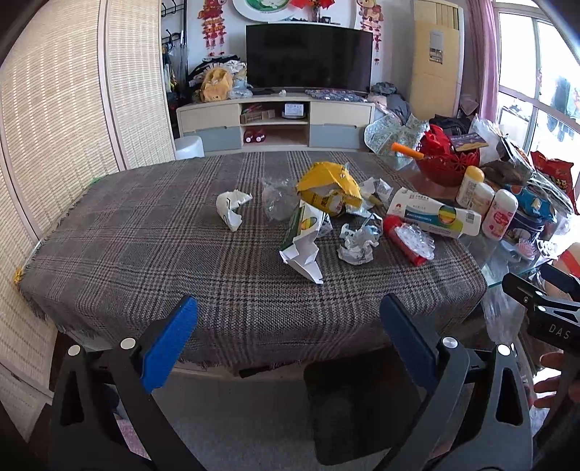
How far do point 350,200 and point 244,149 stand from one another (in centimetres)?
143.3

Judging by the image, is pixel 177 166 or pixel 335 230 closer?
pixel 335 230

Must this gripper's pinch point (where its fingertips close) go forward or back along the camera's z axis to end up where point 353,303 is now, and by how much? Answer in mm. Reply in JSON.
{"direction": "forward", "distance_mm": 116}

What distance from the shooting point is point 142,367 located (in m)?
0.06

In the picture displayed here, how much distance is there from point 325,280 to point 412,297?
0.12m

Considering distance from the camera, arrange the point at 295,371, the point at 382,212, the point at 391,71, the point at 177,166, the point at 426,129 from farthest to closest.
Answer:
the point at 391,71 → the point at 426,129 → the point at 177,166 → the point at 295,371 → the point at 382,212

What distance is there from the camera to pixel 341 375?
0.31 meters

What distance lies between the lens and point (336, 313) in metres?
0.24

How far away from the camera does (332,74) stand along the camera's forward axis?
4.986ft

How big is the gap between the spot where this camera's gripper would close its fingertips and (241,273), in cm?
16.4

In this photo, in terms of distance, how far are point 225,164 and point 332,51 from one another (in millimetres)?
1649

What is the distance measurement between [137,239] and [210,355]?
234 mm

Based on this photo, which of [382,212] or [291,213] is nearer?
[291,213]

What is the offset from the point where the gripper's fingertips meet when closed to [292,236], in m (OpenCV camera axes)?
(0.002, -0.032, 0.138)

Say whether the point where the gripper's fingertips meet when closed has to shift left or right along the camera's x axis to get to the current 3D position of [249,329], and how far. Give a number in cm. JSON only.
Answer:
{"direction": "left", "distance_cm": 4.5}

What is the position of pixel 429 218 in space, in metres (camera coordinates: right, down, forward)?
(0.222, -0.024, 0.309)

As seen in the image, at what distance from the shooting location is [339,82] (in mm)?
1562

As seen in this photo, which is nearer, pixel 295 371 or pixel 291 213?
pixel 291 213

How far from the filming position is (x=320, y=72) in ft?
4.96

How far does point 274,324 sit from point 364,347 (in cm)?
16.7

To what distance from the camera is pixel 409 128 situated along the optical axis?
1433 millimetres

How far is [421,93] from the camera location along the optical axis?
4.473 ft

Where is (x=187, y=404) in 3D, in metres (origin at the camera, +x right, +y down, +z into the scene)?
(-0.264, 0.437, 0.400)

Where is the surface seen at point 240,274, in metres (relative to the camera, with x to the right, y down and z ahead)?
(-0.065, 0.053, 0.281)

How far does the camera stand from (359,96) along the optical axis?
145.4cm

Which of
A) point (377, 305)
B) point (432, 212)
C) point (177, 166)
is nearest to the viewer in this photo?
point (377, 305)

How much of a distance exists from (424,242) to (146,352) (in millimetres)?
311
